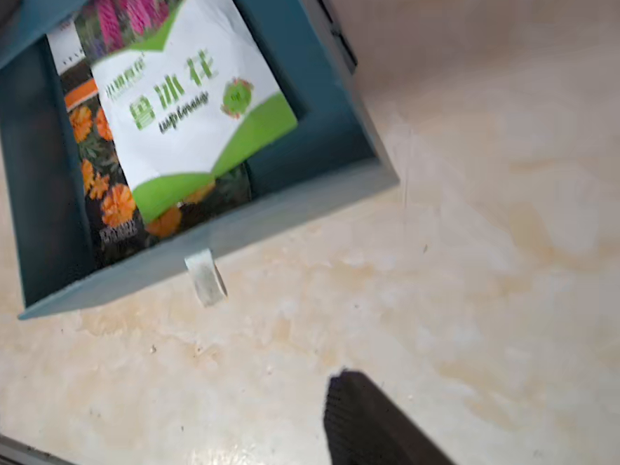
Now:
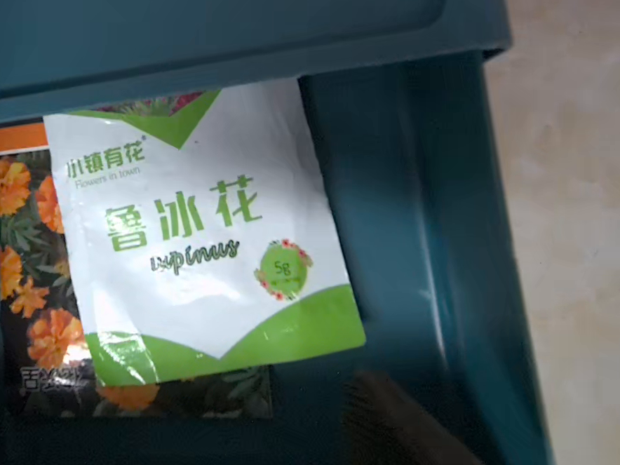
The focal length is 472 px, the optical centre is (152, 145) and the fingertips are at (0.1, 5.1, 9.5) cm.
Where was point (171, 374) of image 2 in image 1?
[185, 196]
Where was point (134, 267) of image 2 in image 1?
[151, 135]
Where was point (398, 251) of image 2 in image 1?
[318, 61]
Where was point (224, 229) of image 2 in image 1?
[197, 88]
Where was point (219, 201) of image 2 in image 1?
[190, 72]
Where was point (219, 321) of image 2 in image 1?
[206, 148]
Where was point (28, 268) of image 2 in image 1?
[96, 167]
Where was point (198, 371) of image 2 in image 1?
[200, 187]
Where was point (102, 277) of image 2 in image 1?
[134, 149]
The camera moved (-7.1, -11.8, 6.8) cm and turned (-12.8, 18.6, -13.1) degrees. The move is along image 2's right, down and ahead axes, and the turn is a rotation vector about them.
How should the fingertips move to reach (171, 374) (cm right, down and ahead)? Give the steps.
Same point in image 1: (185, 196)
Lens distortion: small
Corrected for the turn = (185, 196) rotated by (12.8, -18.6, 13.1) degrees = (29, 78)
Disparity in y = 78 - 374 = -296 px
Pixels from centre = 78 - 145 = -67 px
Depth = (focal length * move down - pixels from centre * move ahead) / disparity = (472 * (-11.8) - (-67) * 6.8) / (-296) = (-5569.6 - (-455.6)) / (-296) = -5114 / (-296) = 17.3 cm
Right of the camera: about 0.7 cm
Down from the camera: about 7.8 cm
Offset = (right, down, depth) - fingertips = (0.7, 7.8, 17.3) - (0.1, 5.1, 9.5) = (0.6, 2.7, 7.8) cm
Between the fingers? no
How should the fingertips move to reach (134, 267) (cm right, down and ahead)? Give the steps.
Same point in image 1: (151, 135)
Lens distortion: small
Corrected for the turn = (151, 135) rotated by (12.8, -18.6, 13.1) degrees = (6, 5)
Disparity in y = 5 - 267 = -262 px
Pixels from centre = 5 - 145 = -140 px
Depth = (focal length * move down - pixels from centre * move ahead) / disparity = (472 * (-11.8) - (-140) * 6.8) / (-262) = (-5569.6 - (-952)) / (-262) = -4617.6 / (-262) = 17.6 cm
Right of the camera: about -0.7 cm
Down from the camera: about 4.2 cm
Offset = (right, down, depth) - fingertips = (-0.7, 4.2, 17.6) - (0.1, 5.1, 9.5) = (-0.8, -0.9, 8.1) cm
Between the fingers? no
